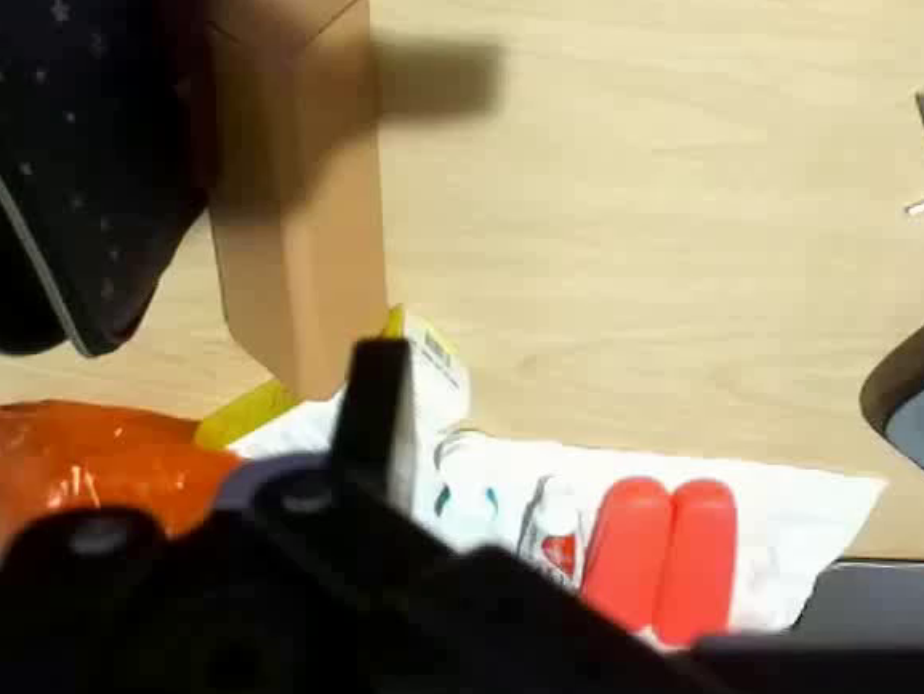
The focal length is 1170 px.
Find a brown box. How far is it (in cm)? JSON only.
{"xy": [293, 61], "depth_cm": 41.5}
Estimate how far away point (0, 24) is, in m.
0.353
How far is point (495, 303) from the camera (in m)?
0.547
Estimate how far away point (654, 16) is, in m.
0.465
